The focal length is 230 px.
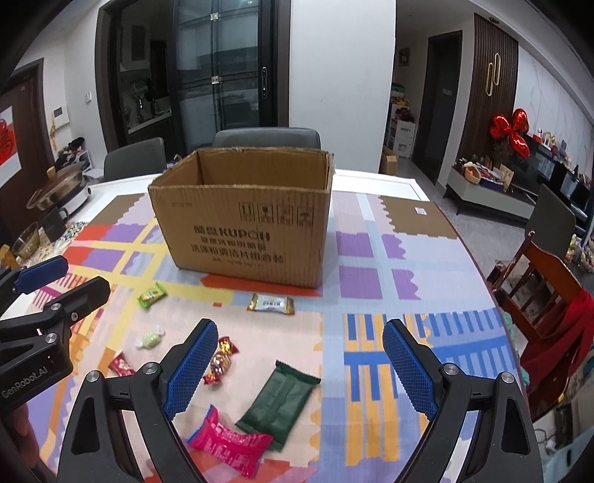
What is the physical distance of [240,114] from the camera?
1304 millimetres

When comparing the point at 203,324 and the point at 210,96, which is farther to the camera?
the point at 210,96

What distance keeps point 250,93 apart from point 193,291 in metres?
1.424

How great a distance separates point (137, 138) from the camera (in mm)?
1600

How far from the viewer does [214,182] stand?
1.262 ft

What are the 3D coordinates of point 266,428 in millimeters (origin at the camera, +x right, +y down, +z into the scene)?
(-34, 173, 180)

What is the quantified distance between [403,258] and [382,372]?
8.42 inches

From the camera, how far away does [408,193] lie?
57.9 centimetres

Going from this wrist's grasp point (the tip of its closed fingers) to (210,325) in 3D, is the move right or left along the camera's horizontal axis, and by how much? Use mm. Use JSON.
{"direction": "left", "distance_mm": 47}

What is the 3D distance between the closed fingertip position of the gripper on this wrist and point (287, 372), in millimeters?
133

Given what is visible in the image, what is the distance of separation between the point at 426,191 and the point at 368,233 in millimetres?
2379

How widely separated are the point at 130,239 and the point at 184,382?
18.84 inches

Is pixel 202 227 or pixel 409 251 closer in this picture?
pixel 202 227

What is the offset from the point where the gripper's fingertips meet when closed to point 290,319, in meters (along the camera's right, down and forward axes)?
(-0.015, 0.046, 0.161)

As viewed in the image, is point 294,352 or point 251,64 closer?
point 294,352

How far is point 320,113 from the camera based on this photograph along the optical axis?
1.176 m

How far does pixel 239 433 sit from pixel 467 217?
102.71 inches

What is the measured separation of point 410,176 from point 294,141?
2.488m

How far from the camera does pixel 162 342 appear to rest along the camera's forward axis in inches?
9.79

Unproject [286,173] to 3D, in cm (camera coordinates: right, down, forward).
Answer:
(-2.3, -13.5, 35.8)

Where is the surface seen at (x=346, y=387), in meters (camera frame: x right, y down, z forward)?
(0.051, 0.147, 0.222)

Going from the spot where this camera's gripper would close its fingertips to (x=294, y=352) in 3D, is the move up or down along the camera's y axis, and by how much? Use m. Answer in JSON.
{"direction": "down", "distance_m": 0.079}

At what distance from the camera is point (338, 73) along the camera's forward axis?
990mm

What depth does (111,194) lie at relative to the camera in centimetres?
60.0

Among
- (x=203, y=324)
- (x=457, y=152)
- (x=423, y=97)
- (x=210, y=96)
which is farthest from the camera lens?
(x=423, y=97)

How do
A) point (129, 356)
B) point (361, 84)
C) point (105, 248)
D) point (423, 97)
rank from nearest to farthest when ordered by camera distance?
point (129, 356)
point (105, 248)
point (361, 84)
point (423, 97)

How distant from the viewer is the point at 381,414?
0.640 feet
